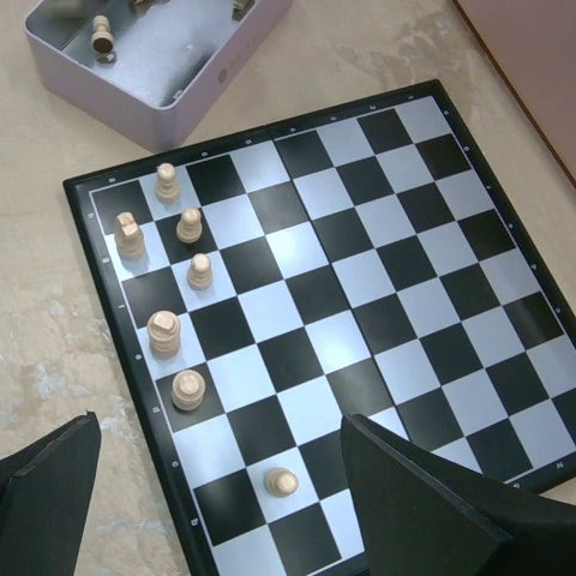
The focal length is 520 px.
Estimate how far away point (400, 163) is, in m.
0.360
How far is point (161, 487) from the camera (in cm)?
29.7
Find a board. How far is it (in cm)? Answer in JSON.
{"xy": [379, 311], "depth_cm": 32.5}
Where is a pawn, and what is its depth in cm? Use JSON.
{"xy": [189, 227], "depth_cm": 31.4}
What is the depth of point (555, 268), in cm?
36.5
